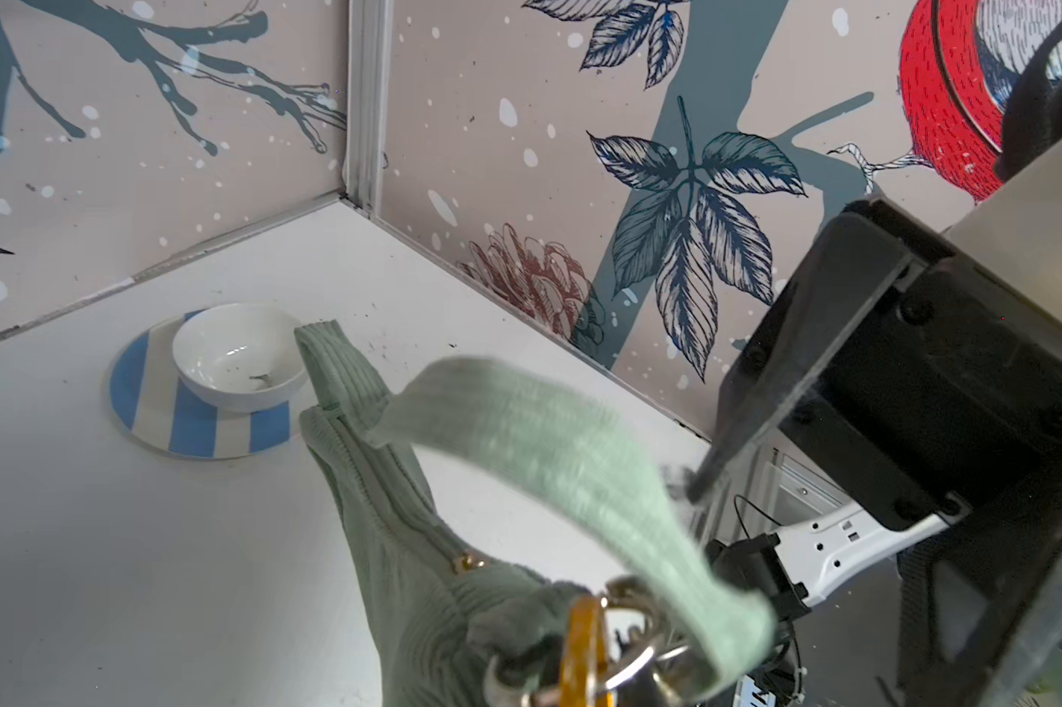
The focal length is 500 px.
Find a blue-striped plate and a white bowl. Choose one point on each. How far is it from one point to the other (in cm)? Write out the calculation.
Blue-striped plate: pixel (165, 415), depth ≈ 50.0 cm
White bowl: pixel (234, 346), depth ≈ 53.7 cm
Difference in the image plane ≈ 7.9 cm
Depth difference = 53.7 - 50.0 = 3.7 cm
Straight-line distance = sqrt(difference in the image plane^2 + depth difference^2) = sqrt(7.9^2 + 3.7^2) = 8.7 cm
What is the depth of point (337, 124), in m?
0.811
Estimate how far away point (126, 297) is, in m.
0.574
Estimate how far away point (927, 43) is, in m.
0.490
